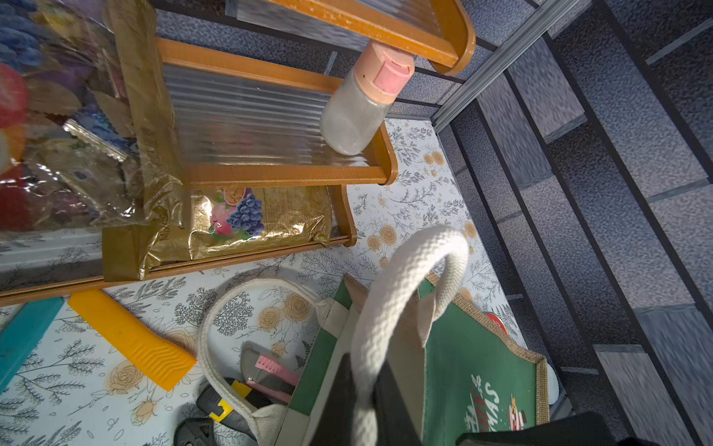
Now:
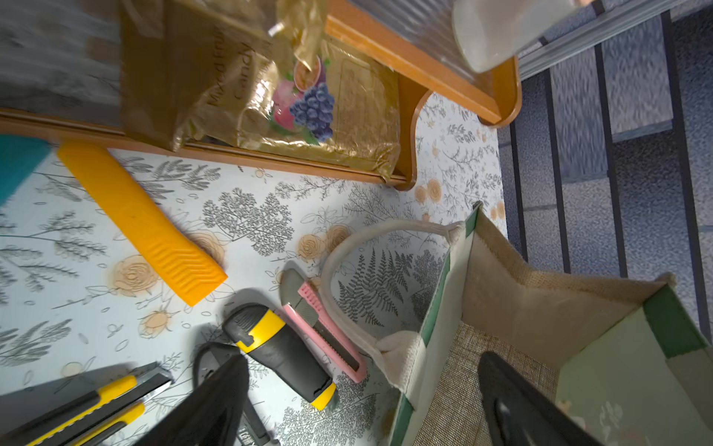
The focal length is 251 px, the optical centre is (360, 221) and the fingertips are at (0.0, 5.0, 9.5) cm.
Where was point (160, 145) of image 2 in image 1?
[132, 279]
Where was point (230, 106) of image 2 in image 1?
[179, 235]
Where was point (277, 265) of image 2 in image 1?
[241, 341]
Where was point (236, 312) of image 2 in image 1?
[205, 389]
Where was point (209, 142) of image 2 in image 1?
[168, 264]
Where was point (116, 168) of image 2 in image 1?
[107, 300]
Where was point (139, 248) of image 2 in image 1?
[125, 355]
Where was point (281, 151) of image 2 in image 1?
[225, 252]
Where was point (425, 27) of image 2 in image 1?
[295, 147]
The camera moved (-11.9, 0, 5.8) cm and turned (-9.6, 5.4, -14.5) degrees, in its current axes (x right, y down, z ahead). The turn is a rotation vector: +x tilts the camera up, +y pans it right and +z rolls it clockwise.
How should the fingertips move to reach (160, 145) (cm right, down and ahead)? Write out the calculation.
Same point in image 1: (132, 279)
Lens distortion: small
Corrected for the turn = (132, 279) rotated by (9.6, -5.4, 14.5) degrees = (84, 173)
Disparity in x = 84 - 160 = -76 px
Pixels from centre = 84 - 360 = -276 px
Depth = (focal length · move right - pixels from centre · move ahead) / disparity = (251 · (-11.9) - (-276) · 5.8) / (-76) = (-2986.9 - (-1600.8)) / (-76) = -1386.1 / (-76) = 18.2 cm
Right of the camera ≈ -14.5 cm
Down from the camera ≈ -5.2 cm
Offset = (right, down, depth) - fingertips = (-14.5, -5.2, 18.2) - (0.0, 5.0, 9.5) = (-14.5, -10.2, 8.7) cm
Would closing now pinch that exact spot? no
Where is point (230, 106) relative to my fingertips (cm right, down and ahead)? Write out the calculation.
Same point in image 1: (179, 235)
Lens distortion: small
Corrected for the turn = (179, 235) rotated by (9.6, -5.4, 14.5) degrees = (144, 139)
Disparity in x = 144 - 230 = -86 px
Pixels from centre = 144 - 360 = -216 px
Depth = (focal length · move right - pixels from centre · move ahead) / disparity = (251 · (-11.9) - (-216) · 5.8) / (-86) = (-2986.9 - (-1252.8)) / (-86) = -1734.1 / (-86) = 20.2 cm
Right of the camera ≈ -10.5 cm
Down from the camera ≈ -8.7 cm
Offset = (right, down, depth) - fingertips = (-10.5, -8.7, 20.2) - (0.0, 5.0, 9.5) = (-10.5, -13.7, 10.7) cm
Would closing now pinch that exact spot? no
